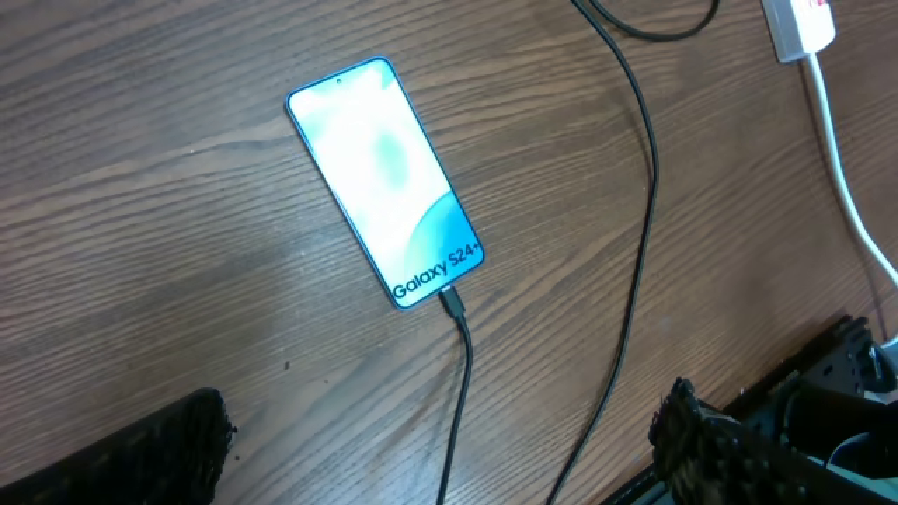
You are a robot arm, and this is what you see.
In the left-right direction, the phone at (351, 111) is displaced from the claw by 2.5 inches to the left.
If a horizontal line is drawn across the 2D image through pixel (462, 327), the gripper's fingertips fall below it.
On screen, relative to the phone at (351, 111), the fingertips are lower.
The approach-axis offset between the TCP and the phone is 9.2 inches.
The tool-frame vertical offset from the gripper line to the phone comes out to 1.0 inches up.
